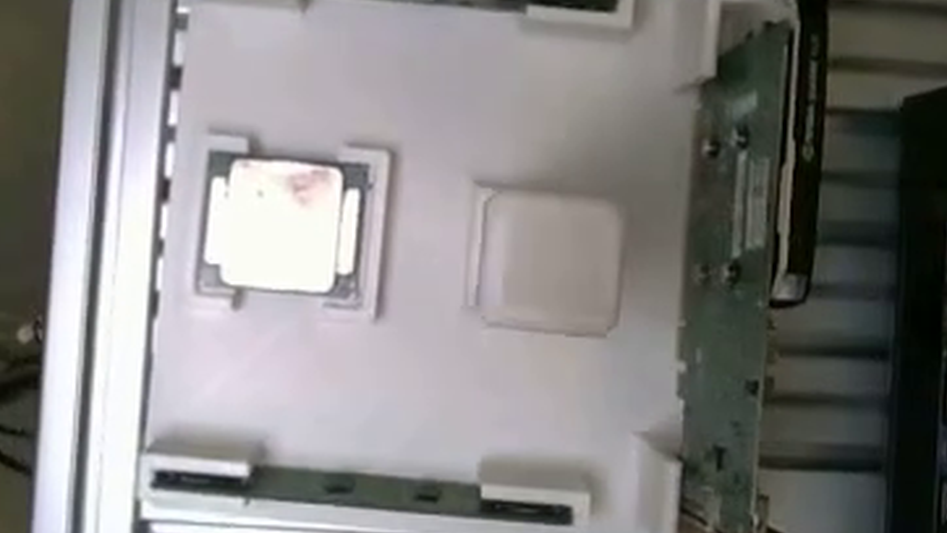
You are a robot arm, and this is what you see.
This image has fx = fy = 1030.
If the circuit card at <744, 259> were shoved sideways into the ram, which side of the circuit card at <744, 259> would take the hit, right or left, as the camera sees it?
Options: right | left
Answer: left
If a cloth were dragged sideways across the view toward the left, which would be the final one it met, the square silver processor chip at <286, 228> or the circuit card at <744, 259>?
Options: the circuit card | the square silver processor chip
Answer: the square silver processor chip
